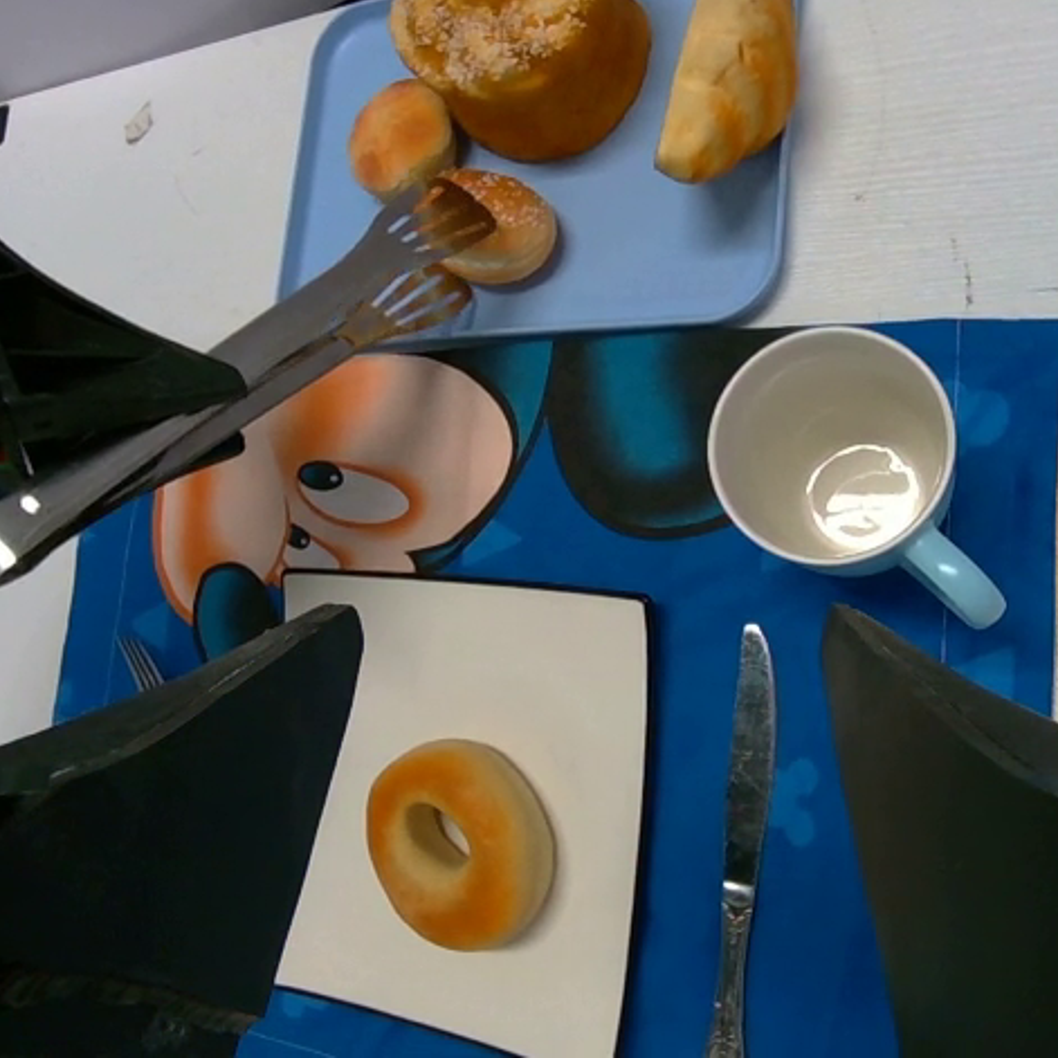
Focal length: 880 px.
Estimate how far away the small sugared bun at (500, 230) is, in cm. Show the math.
Physical size ≈ 5.4 cm
Opposite edges: (499, 286), (502, 176)
Size in pixels = √((502 - 499)² + (286 - 176)²) = 110 px
Distance = focal length × physical size / size in pixels = 880 × 5.4 / 110 = 43.2 cm
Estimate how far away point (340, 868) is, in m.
0.448
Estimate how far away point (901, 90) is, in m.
0.412
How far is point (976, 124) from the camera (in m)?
0.396
